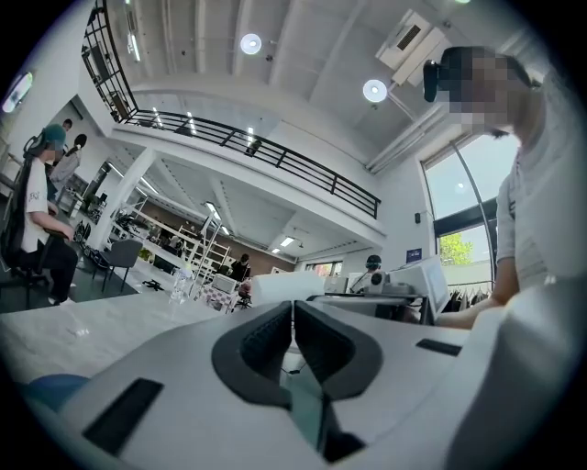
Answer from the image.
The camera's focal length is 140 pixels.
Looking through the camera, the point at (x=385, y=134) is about 325.9 cm away.
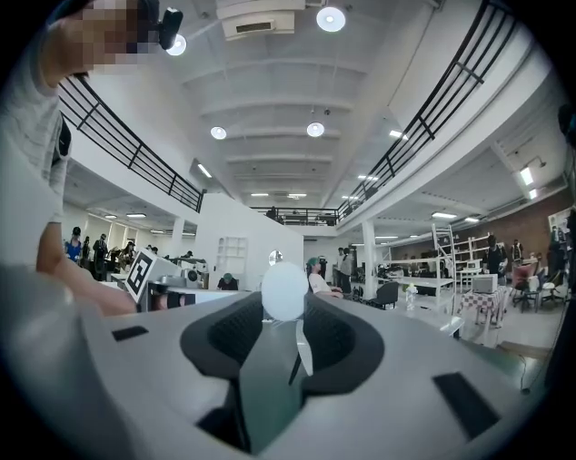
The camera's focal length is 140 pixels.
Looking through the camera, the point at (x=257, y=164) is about 704.6 cm away.
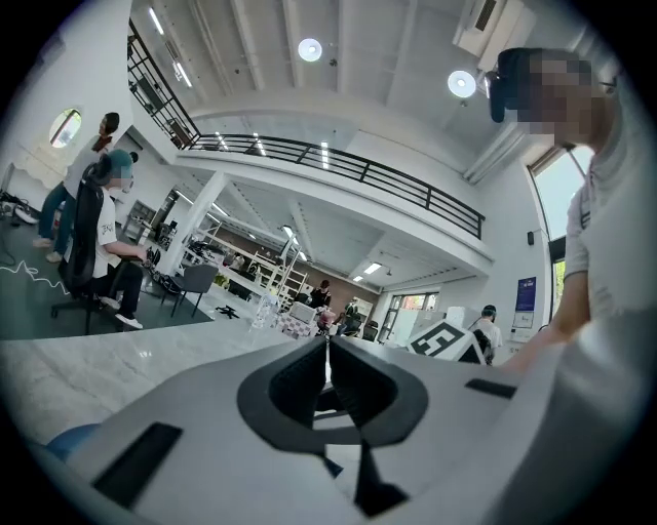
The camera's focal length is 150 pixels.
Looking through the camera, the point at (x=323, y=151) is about 305.3 cm away.
